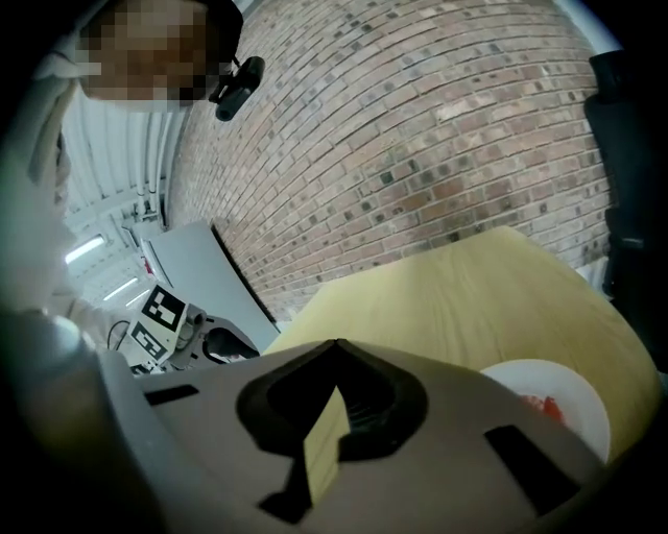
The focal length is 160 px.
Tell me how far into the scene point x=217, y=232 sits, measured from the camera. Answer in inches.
46.5in.
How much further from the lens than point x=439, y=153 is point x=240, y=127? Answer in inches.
9.0in.
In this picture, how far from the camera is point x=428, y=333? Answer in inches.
7.4in.
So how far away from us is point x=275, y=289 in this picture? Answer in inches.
45.8in.
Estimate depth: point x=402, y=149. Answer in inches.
17.9in.
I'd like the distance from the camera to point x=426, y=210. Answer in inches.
20.3in.
